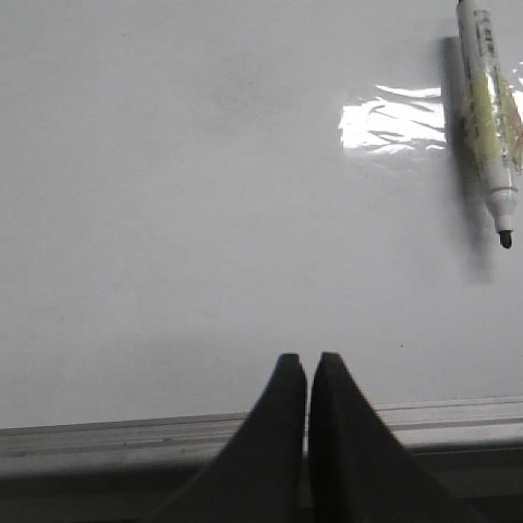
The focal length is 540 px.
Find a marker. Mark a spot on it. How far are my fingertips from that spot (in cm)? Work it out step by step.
Where the fingertips would meet: pixel (307, 392), depth ≈ 11.6 cm
Marker: pixel (490, 117), depth ≈ 24.5 cm
Ahead = object depth − fingertip depth = 24.5 − 11.6 = 12.9 cm
Right of the fingertips ≈ 8.3 cm
Down from the fingertips ≈ -8.9 cm
Total distance = √(ahead² + right² + down²) = √(12.9² + 8.3² + (-8.9)²) = 17.7 cm
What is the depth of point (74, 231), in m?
0.252
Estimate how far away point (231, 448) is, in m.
0.077
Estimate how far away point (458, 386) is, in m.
0.233
